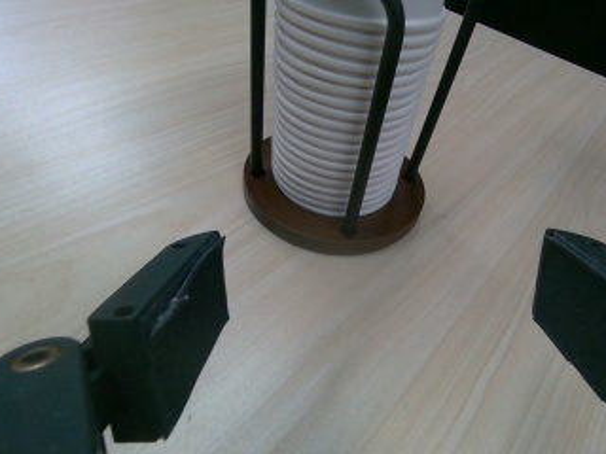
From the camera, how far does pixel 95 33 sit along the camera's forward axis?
1.170 feet

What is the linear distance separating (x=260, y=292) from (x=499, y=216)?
161 millimetres

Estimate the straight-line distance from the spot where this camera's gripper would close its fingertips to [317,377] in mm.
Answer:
79

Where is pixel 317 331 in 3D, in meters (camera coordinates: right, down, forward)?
(0.007, 0.047, 0.182)

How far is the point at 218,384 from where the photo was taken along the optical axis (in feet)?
0.532

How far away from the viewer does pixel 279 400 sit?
160mm

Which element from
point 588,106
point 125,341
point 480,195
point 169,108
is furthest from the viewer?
point 588,106

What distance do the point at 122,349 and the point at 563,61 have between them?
58.6 centimetres

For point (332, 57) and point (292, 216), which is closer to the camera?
point (332, 57)

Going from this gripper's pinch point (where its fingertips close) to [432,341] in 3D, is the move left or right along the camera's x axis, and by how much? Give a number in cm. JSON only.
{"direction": "right", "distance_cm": 4.0}

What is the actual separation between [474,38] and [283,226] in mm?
418

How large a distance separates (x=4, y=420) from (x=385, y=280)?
17.3 centimetres

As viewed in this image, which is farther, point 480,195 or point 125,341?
point 480,195

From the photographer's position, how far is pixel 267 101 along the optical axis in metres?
0.316

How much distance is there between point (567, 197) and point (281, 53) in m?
0.228

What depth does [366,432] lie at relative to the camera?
0.506 ft

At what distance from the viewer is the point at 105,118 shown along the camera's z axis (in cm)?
27.4

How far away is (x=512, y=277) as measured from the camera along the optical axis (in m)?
0.218

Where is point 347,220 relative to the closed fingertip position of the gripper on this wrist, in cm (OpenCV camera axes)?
(0.2, -1.1, 9.2)

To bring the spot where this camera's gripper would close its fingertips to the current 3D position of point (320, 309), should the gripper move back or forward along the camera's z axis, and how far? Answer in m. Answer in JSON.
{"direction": "forward", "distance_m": 0.079}

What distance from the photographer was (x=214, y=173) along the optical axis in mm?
249

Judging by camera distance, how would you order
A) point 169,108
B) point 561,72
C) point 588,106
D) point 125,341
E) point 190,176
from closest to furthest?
1. point 125,341
2. point 190,176
3. point 169,108
4. point 588,106
5. point 561,72

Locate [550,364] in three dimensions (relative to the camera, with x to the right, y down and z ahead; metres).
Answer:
(0.116, 0.065, 0.182)

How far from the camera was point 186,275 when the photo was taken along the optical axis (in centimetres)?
7.6

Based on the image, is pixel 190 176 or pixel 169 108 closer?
pixel 190 176

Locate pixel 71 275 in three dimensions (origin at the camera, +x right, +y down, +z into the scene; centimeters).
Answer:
(-10.1, 2.1, 19.0)

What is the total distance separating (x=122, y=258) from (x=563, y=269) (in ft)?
0.600
